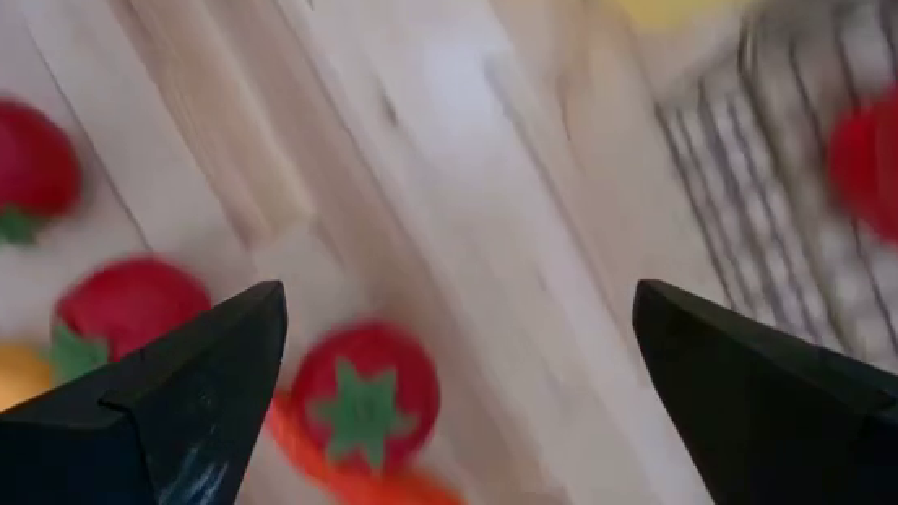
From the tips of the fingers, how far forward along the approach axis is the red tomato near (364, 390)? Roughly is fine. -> About 9 centimetres along the axis.
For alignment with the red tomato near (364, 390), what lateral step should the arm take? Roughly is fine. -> 3 centimetres left.
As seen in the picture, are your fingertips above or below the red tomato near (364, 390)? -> In the picture, the fingertips are above the red tomato near (364, 390).
